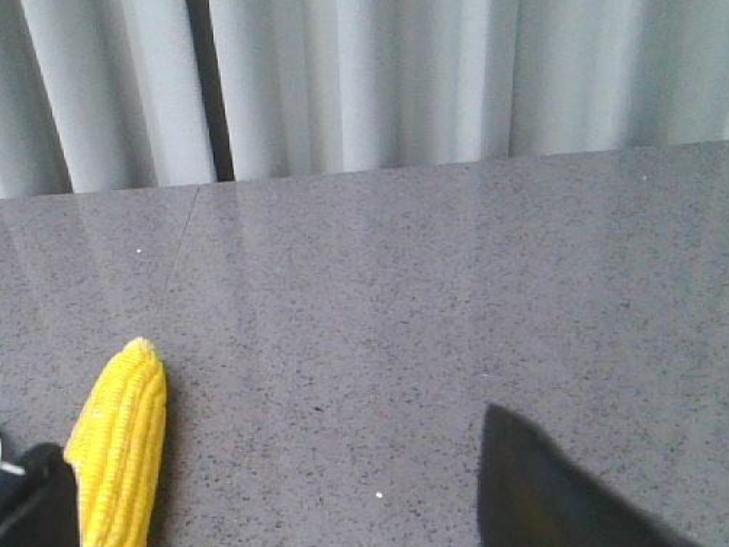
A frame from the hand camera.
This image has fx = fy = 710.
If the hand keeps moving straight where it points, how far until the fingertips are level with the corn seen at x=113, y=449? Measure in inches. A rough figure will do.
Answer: 8
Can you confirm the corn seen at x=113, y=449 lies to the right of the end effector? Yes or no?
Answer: no
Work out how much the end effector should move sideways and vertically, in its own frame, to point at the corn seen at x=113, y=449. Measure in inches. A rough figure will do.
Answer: left 3, down 5
